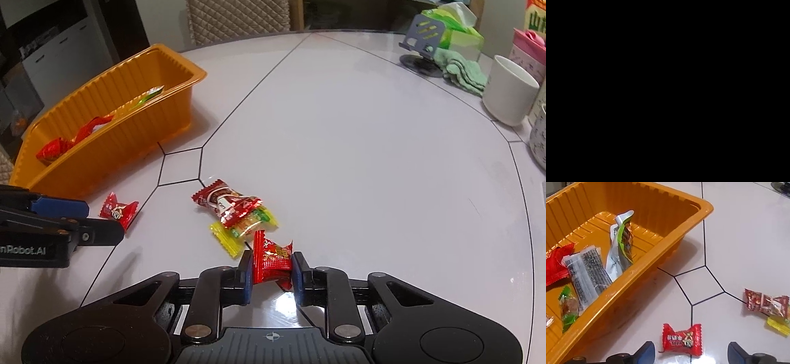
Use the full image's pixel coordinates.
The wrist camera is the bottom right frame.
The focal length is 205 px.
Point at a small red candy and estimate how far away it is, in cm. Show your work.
Location: (682, 340)
Opposite edges: (662, 338), (702, 341)
Size in the image = √((702 - 662)² + (341 - 338)²) = 40 px
Real size ≈ 3.8 cm
Depth = focal length · real size / size in the image = 205 · 3.8 / 40 = 19.5 cm
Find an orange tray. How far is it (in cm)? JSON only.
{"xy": [670, 195], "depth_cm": 23.6}
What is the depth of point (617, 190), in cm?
26.8
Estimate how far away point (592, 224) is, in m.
0.282
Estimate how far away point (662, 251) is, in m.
0.175
